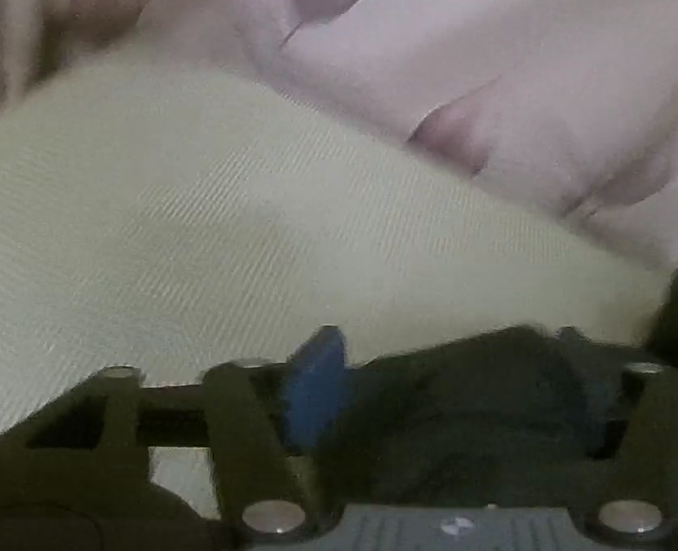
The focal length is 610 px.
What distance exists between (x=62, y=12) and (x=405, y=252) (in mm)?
310

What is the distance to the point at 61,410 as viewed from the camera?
92 millimetres

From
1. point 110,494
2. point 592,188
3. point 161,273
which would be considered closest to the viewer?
point 110,494

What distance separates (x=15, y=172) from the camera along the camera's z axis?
321 millimetres

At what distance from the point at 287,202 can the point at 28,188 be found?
16.4cm

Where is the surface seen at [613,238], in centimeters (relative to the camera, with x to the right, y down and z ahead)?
(19.7, -2.4, 41.1)

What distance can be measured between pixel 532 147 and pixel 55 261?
0.313 m

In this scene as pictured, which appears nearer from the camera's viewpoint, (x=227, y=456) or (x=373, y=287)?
(x=227, y=456)

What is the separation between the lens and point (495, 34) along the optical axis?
37.2 centimetres

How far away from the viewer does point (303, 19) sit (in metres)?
0.401

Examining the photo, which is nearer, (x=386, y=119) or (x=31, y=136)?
(x=31, y=136)

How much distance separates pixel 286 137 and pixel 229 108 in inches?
1.94

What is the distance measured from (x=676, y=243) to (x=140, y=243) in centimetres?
36.1

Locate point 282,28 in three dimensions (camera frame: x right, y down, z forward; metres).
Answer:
(-0.044, -0.172, 0.406)

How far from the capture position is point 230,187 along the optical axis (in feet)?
1.259

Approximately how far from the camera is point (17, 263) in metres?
0.281

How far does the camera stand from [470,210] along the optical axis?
1.408ft

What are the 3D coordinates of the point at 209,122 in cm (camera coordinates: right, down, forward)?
(-9.4, -10.5, 41.7)

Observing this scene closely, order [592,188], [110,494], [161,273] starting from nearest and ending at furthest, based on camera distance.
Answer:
1. [110,494]
2. [161,273]
3. [592,188]

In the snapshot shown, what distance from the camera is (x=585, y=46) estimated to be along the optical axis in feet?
1.163

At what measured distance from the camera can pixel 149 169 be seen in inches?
14.46

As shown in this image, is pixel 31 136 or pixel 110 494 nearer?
pixel 110 494

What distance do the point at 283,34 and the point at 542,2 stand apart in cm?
18.2
